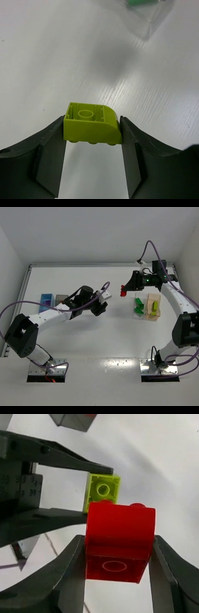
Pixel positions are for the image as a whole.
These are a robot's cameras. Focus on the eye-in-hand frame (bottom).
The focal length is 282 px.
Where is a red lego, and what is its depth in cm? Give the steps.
Location: (118, 536)
Endpoints: (85, 539), (151, 544)
Size in pixels = √((151 − 85)² + (544 − 539)²) = 66 px
True size ≈ 3.1 cm
Depth = focal length × true size / size in pixels = 282 × 3.1 / 66 = 13.2 cm
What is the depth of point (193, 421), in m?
0.383
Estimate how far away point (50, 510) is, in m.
0.302
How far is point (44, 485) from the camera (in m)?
0.627
